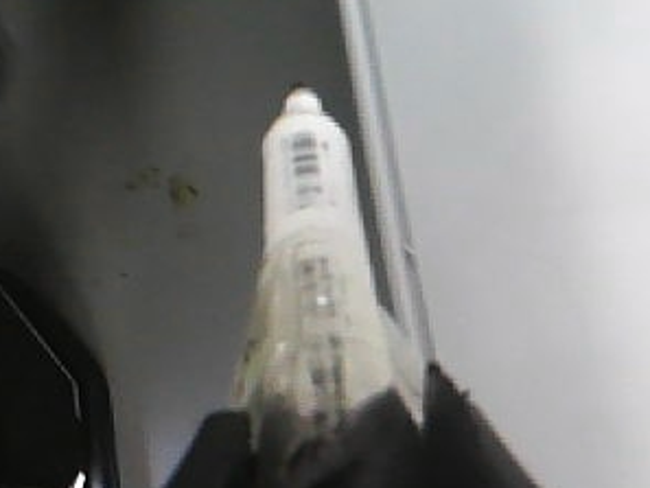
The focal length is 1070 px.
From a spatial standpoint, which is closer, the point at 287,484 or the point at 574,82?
the point at 287,484

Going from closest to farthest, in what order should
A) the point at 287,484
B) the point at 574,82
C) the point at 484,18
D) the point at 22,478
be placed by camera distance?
1. the point at 287,484
2. the point at 574,82
3. the point at 484,18
4. the point at 22,478

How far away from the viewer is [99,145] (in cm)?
119.5

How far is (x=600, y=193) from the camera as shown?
378 millimetres

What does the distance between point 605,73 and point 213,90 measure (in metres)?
0.882

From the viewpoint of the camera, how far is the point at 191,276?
3.798 ft

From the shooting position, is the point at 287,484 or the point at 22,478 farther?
the point at 22,478

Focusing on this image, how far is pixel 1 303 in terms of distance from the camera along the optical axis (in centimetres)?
99.8

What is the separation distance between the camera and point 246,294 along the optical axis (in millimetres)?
1154

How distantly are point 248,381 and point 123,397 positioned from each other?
1018 millimetres

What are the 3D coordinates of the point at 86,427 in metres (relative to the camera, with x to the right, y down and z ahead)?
(-0.226, 0.173, 1.032)

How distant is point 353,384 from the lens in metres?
0.115

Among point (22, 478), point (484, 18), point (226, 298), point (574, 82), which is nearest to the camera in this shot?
point (574, 82)

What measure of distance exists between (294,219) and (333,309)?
0.083ft

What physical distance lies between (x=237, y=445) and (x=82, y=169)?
43.87 inches

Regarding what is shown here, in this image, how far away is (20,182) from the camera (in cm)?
117.4

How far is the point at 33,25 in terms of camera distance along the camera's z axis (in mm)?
1227

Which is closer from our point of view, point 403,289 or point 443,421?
point 443,421

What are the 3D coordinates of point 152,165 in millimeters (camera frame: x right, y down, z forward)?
(-192, -87, 1192)

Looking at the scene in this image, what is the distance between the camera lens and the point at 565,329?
390 millimetres

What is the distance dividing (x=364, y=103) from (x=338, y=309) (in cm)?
35.9

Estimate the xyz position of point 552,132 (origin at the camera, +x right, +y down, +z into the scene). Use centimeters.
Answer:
(8.4, -4.1, 39.5)

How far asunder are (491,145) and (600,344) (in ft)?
0.297
